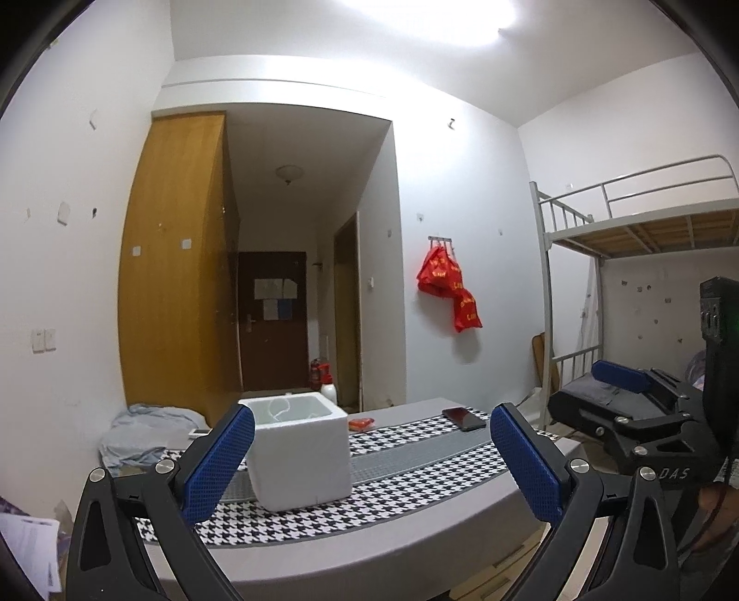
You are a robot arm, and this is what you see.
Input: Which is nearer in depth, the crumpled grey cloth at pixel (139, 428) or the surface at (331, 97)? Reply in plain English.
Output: The crumpled grey cloth at pixel (139, 428) sits closer.
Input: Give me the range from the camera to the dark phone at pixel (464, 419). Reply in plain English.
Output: The camera is 0.76 meters from the dark phone at pixel (464, 419).
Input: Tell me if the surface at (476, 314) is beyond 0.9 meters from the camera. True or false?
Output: True
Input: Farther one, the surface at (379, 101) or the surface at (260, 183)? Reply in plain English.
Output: The surface at (260, 183) is more distant.
